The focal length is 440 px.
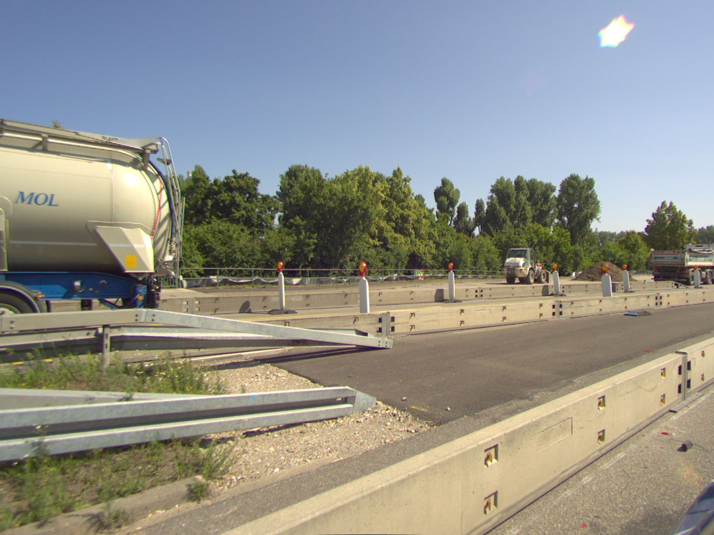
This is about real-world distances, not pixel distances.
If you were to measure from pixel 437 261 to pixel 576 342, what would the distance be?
1439 inches

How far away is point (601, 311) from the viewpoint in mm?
13472

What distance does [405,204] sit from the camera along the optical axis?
41.2m

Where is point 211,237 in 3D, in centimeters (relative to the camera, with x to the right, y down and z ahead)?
(-900, -179, 2775)

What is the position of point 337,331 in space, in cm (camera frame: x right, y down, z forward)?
(-34, 107, 777)

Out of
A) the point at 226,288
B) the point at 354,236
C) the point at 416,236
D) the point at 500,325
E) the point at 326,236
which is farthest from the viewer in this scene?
the point at 416,236

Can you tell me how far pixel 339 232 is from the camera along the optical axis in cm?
3158

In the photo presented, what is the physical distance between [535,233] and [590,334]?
195 ft

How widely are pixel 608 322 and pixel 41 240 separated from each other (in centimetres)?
1277

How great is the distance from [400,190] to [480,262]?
48.5 ft

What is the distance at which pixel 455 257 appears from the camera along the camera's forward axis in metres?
46.2

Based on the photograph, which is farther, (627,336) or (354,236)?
(354,236)

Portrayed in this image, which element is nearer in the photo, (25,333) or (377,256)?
(25,333)

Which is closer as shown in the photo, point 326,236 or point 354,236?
point 326,236

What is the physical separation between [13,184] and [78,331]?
12.3 ft

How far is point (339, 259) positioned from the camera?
104 feet

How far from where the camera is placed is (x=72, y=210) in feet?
25.9

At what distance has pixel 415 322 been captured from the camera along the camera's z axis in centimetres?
975

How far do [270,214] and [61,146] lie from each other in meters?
25.6

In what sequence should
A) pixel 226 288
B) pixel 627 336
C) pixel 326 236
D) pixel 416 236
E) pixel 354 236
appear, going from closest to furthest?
pixel 627 336 → pixel 226 288 → pixel 326 236 → pixel 354 236 → pixel 416 236

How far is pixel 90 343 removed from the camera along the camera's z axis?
5415 millimetres

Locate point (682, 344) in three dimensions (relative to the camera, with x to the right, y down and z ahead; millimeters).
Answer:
(6168, 1404, 8212)

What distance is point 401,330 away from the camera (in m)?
9.57
